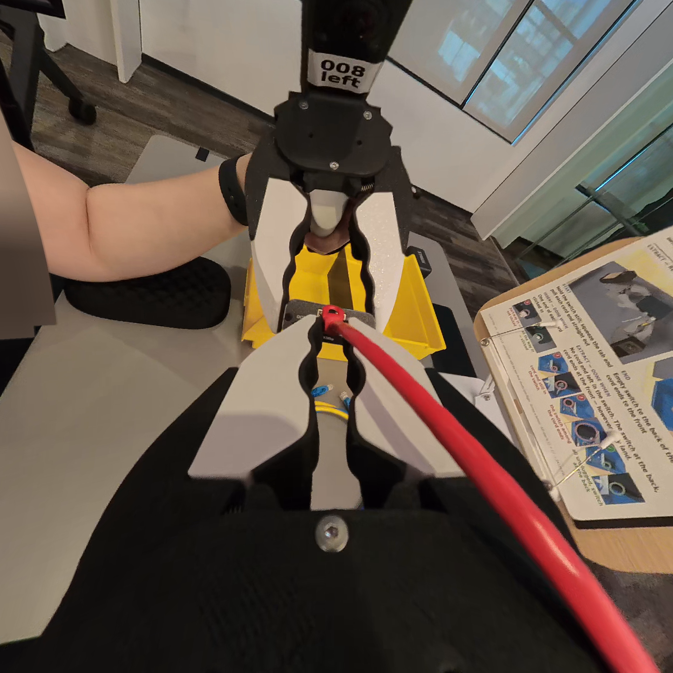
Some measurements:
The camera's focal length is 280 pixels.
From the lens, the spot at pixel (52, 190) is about 10.7 inches away.
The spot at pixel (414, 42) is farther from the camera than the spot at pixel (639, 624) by 32.6 inches.
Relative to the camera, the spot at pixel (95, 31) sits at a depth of 68.8 inches.
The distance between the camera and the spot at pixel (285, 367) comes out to 3.8 inches.
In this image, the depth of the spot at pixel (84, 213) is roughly 11.8 inches.
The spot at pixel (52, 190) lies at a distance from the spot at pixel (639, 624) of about 97.7 inches.
